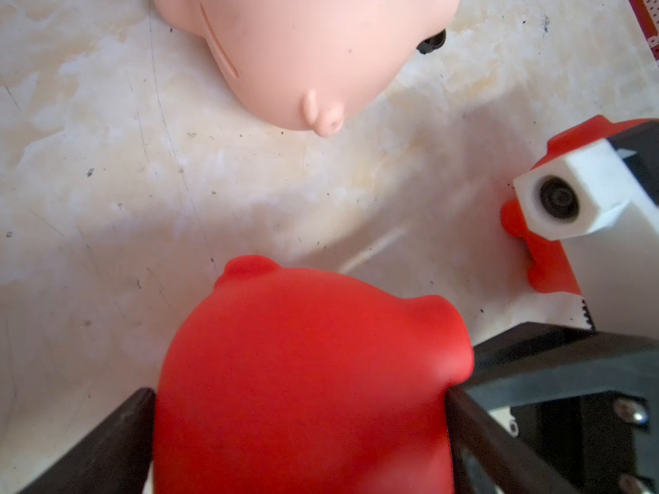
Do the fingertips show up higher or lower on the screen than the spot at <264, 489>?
higher
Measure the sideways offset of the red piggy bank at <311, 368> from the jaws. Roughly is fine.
right by 4 mm
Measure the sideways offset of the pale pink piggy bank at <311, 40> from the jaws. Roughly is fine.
right by 5 mm
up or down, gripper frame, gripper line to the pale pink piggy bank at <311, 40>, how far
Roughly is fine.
up by 99 mm
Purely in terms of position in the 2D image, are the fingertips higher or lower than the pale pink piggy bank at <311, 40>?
lower
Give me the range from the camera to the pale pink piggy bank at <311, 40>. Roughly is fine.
108 mm
